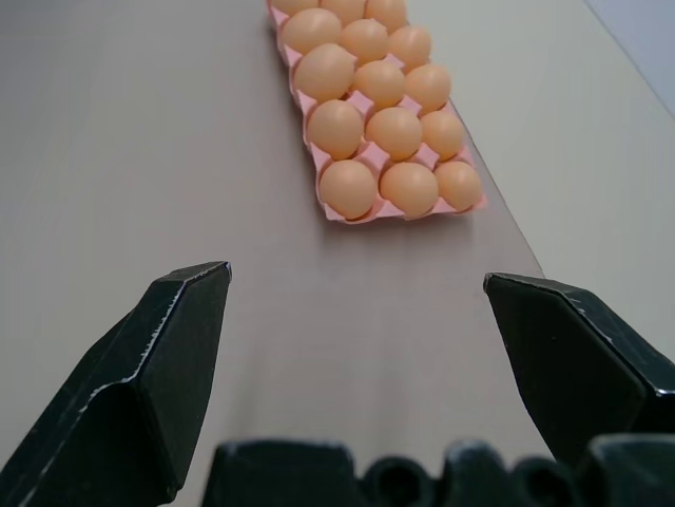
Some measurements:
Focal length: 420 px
Distance from camera to the spot at (288, 111): does it exceed 16 cm? Reply YES or NO.
YES
Distance from camera to the spot at (421, 135): does it exceed 14 cm? Reply YES or NO.
YES
Distance from camera to the spot at (201, 397): does it exceed 3 cm? Reply YES or NO.
YES
Distance from camera to the spot at (190, 358): does it exceed 12 cm? Reply YES or NO.
NO
Distance from camera to the spot at (488, 182): does it exceed 65 cm? Reply YES or NO.
NO
Distance from camera to the spot at (367, 64): does it exceed 50 cm? Reply YES or NO.
NO
